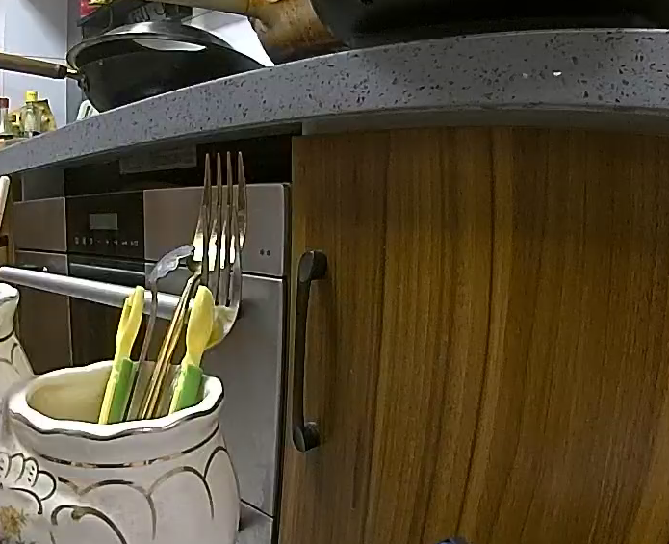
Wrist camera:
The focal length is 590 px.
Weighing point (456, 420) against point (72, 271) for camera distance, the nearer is point (456, 420).
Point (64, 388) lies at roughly 8.7 in from the camera.
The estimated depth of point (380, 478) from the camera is 16.4 in.
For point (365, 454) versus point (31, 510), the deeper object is point (365, 454).
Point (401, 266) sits 15.7 in from the camera.
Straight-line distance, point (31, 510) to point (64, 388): 2.4 in.
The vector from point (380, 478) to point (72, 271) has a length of 19.5 in.
